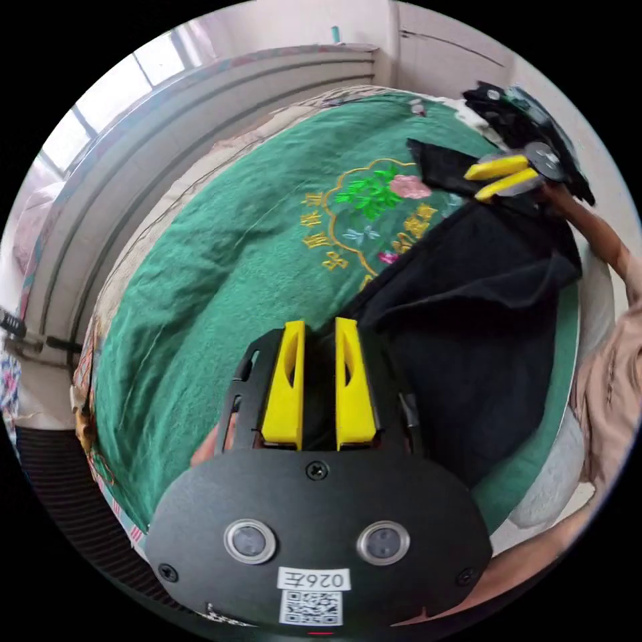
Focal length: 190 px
[request] What's the length of the vector from the green embroidered cloth at x=221, y=267 to the point at x=188, y=439 in cm?
[reply] 23.1 centimetres.
[request] What's the length of the vector from the point at x=235, y=340 to the point at x=176, y=231 in cm?
[reply] 23.1 centimetres.
[request] What's the length of the vector from the point at x=190, y=319 to the point at x=405, y=177 in cm?
[reply] 38.4 centimetres.
[request] What's the length of the vector from the point at x=297, y=258 to the point at x=205, y=271 in cm?
[reply] 13.0 centimetres.
[request] Please report the distance between the lens and the green embroidered cloth at x=221, y=267. Use cm.
[reply] 22.4 centimetres.
[request] Estimate the distance between the camera and the point at x=297, y=258. Use cm.
[reply] 21.3 centimetres.
[request] From the camera, how far is the point at x=405, y=177 in cm?
[reply] 22.6 centimetres.
